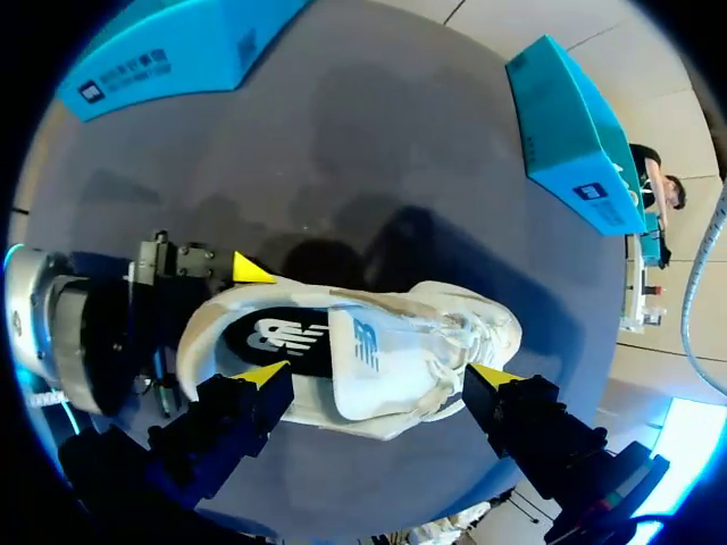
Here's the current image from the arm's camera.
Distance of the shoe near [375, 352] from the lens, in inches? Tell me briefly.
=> The depth of the shoe near [375, 352] is 4.7 in.
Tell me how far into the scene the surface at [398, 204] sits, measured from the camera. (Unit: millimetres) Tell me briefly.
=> Looking through the camera, the surface at [398, 204] is about 229 mm away.
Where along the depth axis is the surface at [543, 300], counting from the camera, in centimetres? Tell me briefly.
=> The camera sees the surface at [543, 300] at a depth of 30.5 cm.
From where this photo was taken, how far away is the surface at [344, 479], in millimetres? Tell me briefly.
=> The camera sees the surface at [344, 479] at a depth of 218 mm.
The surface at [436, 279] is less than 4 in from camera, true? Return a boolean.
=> False
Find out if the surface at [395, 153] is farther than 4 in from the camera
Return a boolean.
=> True
